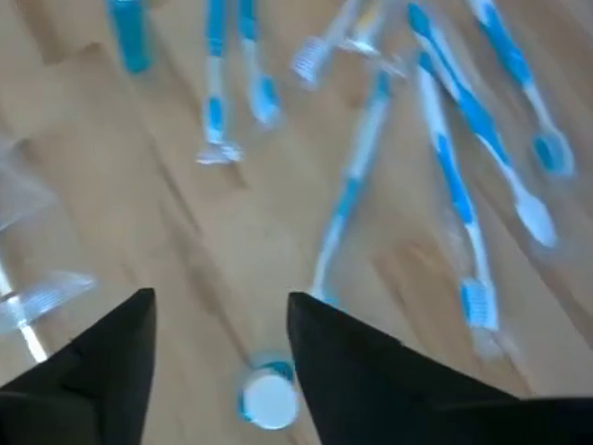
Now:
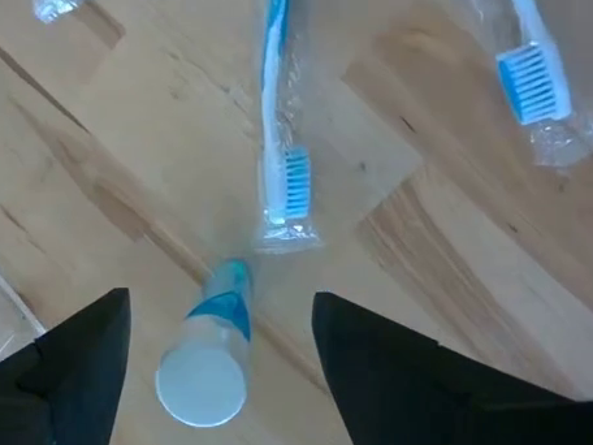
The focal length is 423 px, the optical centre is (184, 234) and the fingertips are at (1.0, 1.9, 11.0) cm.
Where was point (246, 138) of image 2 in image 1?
[302, 281]
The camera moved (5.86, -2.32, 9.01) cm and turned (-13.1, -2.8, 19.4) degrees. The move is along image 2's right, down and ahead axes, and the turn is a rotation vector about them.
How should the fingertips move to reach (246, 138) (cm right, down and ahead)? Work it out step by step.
In image 1: (302, 281)
Lens distortion: small
Corrected for the turn = (302, 281) rotated by (13.1, 2.8, -19.4) degrees = (319, 139)
Shift in x = 319 - 246 = 73 px
Pixels from centre = 319 - 184 = 135 px
Depth = (focal length * move right - pixels from centre * move ahead) / shift = (423 * 5.86 - 135 * 9.01) / 73 = (2478.78 - 1216.35) / 73 = 1262.43 / 73 = 17.3 cm
Right of the camera = (x - centre x) * depth / focal length = (246 - 184) * 17.3 / 423 = 2.5 cm
Down from the camera = (y - centre y) * depth / focal length = (138 - 234) * 17.3 / 423 = -3.9 cm
Offset = (right, down, depth) - fingertips = (2.5, -3.9, 17.3) - (1.0, 1.9, 11.0) = (1.5, -5.8, 6.3) cm
Is that point where the fingertips would close? no
